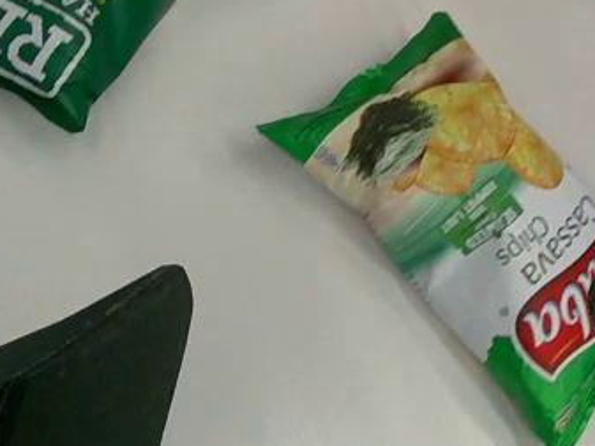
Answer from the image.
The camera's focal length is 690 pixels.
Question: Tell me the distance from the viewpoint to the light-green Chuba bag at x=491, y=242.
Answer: Around 41.7 centimeters.

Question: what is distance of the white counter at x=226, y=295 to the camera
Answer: The depth is 44.7 centimeters.

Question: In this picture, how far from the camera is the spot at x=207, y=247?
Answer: Maybe 45.6 centimeters.

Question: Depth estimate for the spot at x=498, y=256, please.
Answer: Around 41.7 centimeters.

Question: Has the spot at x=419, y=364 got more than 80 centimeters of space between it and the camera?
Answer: No.

